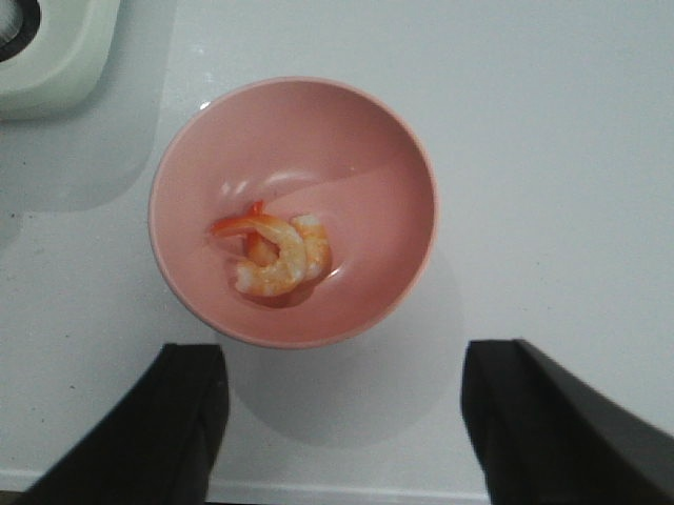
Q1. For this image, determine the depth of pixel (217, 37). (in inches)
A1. about 13.5 inches

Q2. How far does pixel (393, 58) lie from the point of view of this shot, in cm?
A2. about 33.9 centimetres

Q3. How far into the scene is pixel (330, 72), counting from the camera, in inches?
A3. about 13.2 inches

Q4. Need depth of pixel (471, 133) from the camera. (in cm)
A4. about 32.3 centimetres

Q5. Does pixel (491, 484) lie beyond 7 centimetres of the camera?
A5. yes

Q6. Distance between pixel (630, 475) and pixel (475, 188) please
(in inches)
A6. about 10.0 inches

